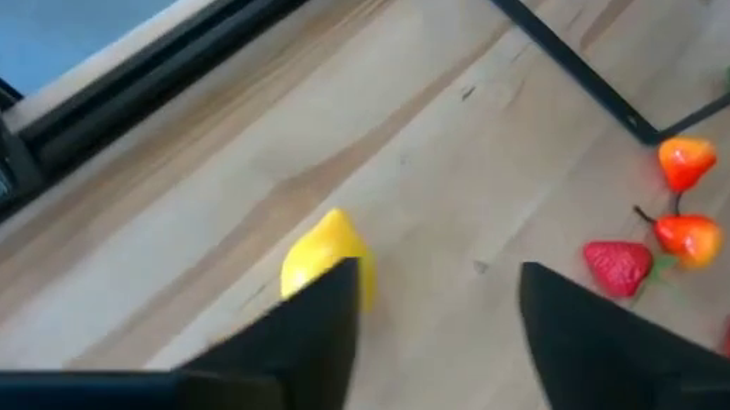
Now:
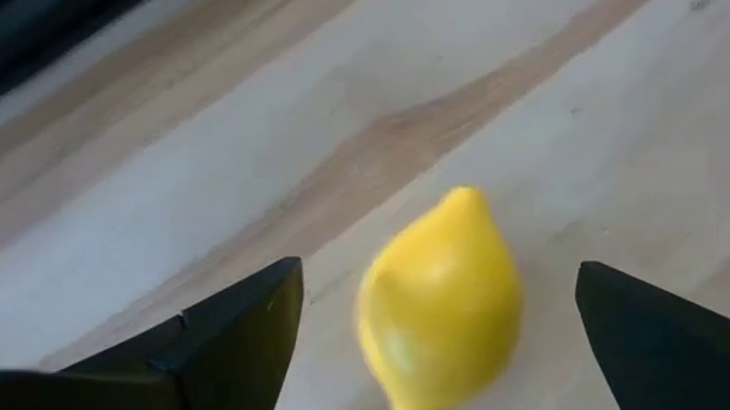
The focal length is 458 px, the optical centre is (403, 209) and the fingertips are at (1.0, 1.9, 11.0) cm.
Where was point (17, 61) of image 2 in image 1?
[56, 170]
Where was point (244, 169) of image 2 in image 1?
[201, 221]
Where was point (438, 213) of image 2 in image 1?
[320, 224]
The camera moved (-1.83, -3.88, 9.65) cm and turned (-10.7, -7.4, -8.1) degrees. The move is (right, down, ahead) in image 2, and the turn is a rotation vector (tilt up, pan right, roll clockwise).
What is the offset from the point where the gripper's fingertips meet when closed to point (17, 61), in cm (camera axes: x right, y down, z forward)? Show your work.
Same point in image 1: (56, 170)
Lens distortion: small
With the camera's turn undone = (56, 170) rotated by (10.7, 7.4, 8.1) degrees = (143, 45)
Disparity in x = 143 - 17 = 126 px
Pixels from centre = 143 - 403 = -260 px
Depth = (focal length * move right - pixels from centre * move ahead) / disparity = (458 * (-1.83) - (-260) * 9.65) / 126 = (-838.14 - (-2509)) / 126 = 1670.86 / 126 = 13.3 cm
Right of the camera ~ -11.4 cm
Down from the camera ~ -4.4 cm
From the fingertips = (right, down, depth) - fingertips = (-11.4, -4.4, 13.3) - (1.0, 1.9, 11.0) = (-12.4, -6.3, 2.3) cm
Between the fingers? no
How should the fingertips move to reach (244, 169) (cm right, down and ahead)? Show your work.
Same point in image 1: (201, 221)
Lens distortion: small
With the camera's turn undone = (201, 221) rotated by (10.7, 7.4, 8.1) degrees = (272, 113)
Disparity in y = 113 - 169 = -56 px
Pixels from centre = 113 - 209 = -96 px
Depth = (focal length * move down - pixels from centre * move ahead) / disparity = (458 * (-3.88) - (-96) * 9.65) / (-56) = (-1777.04 - (-926.4)) / (-56) = -850.64 / (-56) = 15.2 cm
Right of the camera = (x - centre x) * depth / focal length = (244 - 403) * 15.2 / 458 = -5.3 cm
Down from the camera = (y - centre y) * depth / focal length = (169 - 209) * 15.2 / 458 = -1.3 cm
From the fingertips = (right, down, depth) - fingertips = (-5.3, -1.3, 15.2) - (1.0, 1.9, 11.0) = (-6.3, -3.2, 4.2) cm
Between the fingers? no
